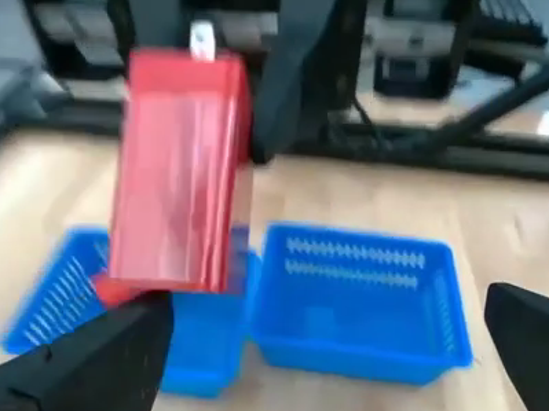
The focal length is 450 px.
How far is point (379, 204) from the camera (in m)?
0.48
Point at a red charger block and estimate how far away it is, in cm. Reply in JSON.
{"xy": [183, 189], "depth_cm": 9.5}
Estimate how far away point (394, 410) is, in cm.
32.1
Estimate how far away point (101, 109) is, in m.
0.56
